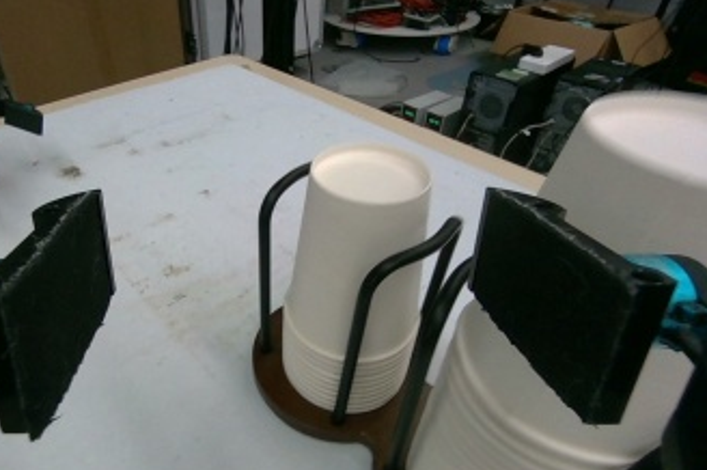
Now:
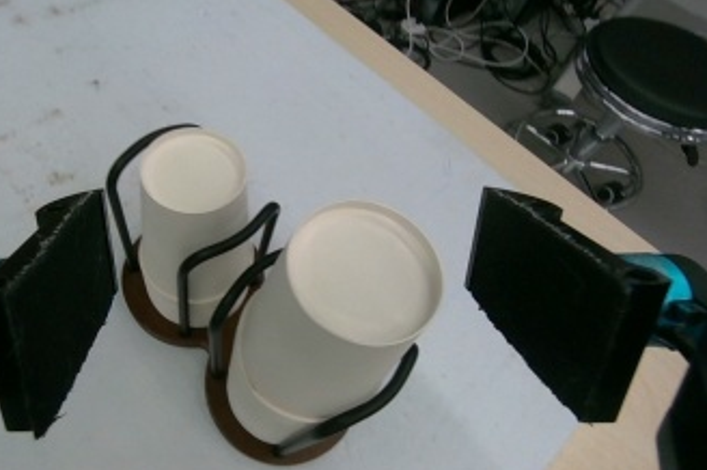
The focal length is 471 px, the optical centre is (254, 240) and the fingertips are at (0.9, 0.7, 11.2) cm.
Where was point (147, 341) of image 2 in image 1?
[288, 436]
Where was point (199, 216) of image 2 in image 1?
[387, 210]
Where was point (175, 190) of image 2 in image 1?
[350, 188]
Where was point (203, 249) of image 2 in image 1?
[386, 260]
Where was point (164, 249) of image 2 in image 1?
[336, 272]
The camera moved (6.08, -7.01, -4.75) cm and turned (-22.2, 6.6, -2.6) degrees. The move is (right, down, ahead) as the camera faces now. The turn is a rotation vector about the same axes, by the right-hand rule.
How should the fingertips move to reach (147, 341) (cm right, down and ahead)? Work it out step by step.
Match in image 1: (288, 436)
Lens distortion: small
With the camera's turn undone = (288, 436) rotated by (22.2, -6.6, 2.6) degrees = (228, 243)
Disparity in y = 243 - 341 = -98 px
Pixels from centre = 243 - 240 = 3 px
Depth = (focal length × move down - pixels from centre × move ahead) / disparity = (471 × (-7.01) - 3 × (-4.75)) / (-98) = (-3301.71 - (-14.25)) / (-98) = -3287.46 / (-98) = 33.5 cm
Right of the camera = (x - centre x) × depth / focal length = (147 - 254) × 33.5 / 471 = -7.6 cm
Down from the camera = (y - centre y) × depth / focal length = (341 - 240) × 33.5 / 471 = 7.2 cm
Offset = (right, down, depth) - fingertips = (-7.6, 7.2, 33.5) - (0.9, 0.7, 11.2) = (-8.5, 6.5, 22.3) cm
Is that point where the fingertips would close? no
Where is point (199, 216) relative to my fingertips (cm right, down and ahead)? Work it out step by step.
Match in image 1: (387, 210)
Lens distortion: small
With the camera's turn undone = (387, 210) rotated by (22.2, -6.6, 2.6) degrees = (346, 21)
Disparity in y = 21 - 216 = -195 px
Pixels from centre = 21 - 240 = -219 px
Depth = (focal length × move down - pixels from centre × move ahead) / disparity = (471 × (-7.01) - (-219) × (-4.75)) / (-195) = (-3301.71 - 1040.25) / (-195) = -4341.96 / (-195) = 22.3 cm
Right of the camera = (x - centre x) × depth / focal length = (199 - 254) × 22.3 / 471 = -2.6 cm
Down from the camera = (y - centre y) × depth / focal length = (216 - 240) × 22.3 / 471 = -1.1 cm
Offset = (right, down, depth) - fingertips = (-2.6, -1.1, 22.3) - (0.9, 0.7, 11.2) = (-3.5, -1.8, 11.1) cm
Is that point where the fingertips would close? no
